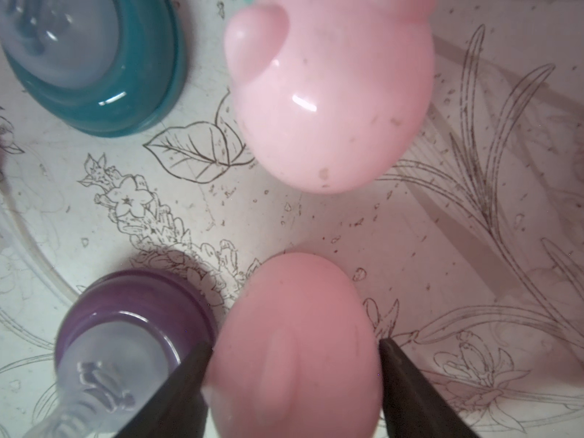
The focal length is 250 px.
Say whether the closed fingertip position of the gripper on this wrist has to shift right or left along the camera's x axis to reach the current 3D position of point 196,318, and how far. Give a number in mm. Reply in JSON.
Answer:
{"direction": "left", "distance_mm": 43}

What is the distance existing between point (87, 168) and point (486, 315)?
19.6 centimetres

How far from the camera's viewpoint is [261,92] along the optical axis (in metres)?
0.06

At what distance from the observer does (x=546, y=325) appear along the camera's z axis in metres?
0.11

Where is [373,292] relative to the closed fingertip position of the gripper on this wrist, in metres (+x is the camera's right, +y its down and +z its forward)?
(0.036, -0.018, 0.017)

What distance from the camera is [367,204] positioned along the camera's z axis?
108 mm

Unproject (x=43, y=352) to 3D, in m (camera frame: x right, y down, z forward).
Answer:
(-0.132, 0.066, 0.134)

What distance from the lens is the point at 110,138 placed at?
4.57 inches

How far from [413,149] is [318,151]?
0.06m

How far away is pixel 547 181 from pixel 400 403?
0.334 feet

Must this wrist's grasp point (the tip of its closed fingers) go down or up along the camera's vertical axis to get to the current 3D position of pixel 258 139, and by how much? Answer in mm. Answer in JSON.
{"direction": "up", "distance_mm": 71}

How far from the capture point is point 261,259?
0.380 ft

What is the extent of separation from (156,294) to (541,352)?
16.9 centimetres

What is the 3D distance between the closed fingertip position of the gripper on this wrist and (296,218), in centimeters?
5.2

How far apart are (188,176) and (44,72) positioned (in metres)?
0.06

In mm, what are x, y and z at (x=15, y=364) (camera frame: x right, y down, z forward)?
(-150, 74, 136)

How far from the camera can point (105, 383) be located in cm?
9.3

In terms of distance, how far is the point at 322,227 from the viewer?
112mm

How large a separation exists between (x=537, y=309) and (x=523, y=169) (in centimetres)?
5.7

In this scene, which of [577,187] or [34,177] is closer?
[577,187]

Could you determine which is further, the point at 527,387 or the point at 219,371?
the point at 527,387

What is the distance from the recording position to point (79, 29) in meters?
0.08

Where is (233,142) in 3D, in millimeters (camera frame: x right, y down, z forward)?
(-26, -32, 111)

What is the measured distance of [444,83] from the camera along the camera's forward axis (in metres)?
0.10

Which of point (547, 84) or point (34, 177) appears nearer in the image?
point (547, 84)
